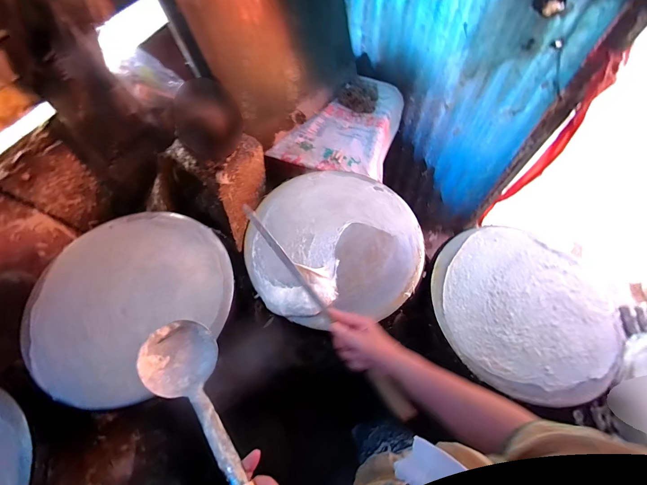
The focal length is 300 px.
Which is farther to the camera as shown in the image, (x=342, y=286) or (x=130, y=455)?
(x=130, y=455)

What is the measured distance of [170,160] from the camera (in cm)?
78.1

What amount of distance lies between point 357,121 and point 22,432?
3.499 feet

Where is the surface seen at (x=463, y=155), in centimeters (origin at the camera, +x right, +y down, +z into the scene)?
(55.8, -35.0, 121.1)

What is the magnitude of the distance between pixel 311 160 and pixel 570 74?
0.762 meters

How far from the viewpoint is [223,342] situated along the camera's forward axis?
1002mm

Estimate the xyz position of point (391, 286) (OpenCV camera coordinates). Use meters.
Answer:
(0.133, 0.086, 0.595)

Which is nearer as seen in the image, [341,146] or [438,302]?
[438,302]

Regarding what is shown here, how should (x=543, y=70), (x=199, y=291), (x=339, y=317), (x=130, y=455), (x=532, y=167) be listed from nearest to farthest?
(x=339, y=317) < (x=199, y=291) < (x=130, y=455) < (x=543, y=70) < (x=532, y=167)

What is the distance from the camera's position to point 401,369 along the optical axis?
46.6 cm

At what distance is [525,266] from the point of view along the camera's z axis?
668mm

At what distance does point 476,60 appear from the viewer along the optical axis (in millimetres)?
906

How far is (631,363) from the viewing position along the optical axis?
666mm

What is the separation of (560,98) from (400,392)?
990 mm

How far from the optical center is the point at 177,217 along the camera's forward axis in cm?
68.2

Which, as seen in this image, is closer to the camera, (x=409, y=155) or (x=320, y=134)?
(x=320, y=134)

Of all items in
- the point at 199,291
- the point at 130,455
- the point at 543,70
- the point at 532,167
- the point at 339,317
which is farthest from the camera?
the point at 532,167

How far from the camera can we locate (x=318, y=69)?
97.1 cm

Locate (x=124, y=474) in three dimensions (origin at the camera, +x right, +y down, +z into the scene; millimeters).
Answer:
(-457, 533, 694)

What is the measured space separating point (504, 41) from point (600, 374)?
2.770 ft

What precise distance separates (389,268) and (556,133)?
0.873m

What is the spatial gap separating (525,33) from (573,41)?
11.5 cm

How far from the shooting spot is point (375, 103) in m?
1.038
